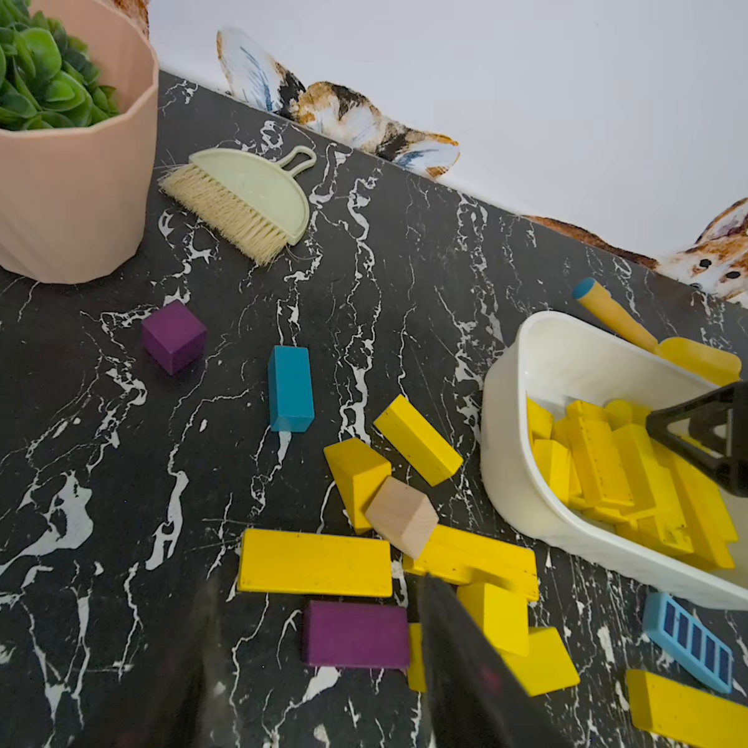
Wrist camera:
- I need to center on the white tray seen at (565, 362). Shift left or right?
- Right
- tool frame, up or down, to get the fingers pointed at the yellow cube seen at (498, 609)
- Down
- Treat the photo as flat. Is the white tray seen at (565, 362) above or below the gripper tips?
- Above
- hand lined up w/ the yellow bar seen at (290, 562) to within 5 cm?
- No
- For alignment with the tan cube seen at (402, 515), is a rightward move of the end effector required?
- Yes
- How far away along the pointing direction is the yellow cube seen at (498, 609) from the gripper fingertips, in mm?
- 95 mm
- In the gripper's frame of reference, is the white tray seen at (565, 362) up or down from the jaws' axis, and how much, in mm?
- 71 mm down
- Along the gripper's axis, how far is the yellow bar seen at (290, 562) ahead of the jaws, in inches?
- 4.0 in
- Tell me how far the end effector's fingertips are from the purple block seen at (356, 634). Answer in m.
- 0.162 m
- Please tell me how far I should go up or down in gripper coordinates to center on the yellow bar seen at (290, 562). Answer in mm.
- 113 mm down
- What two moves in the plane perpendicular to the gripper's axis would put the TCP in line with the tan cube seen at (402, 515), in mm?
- 48 mm right, 98 mm down
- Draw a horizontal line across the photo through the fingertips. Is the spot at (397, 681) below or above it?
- Below
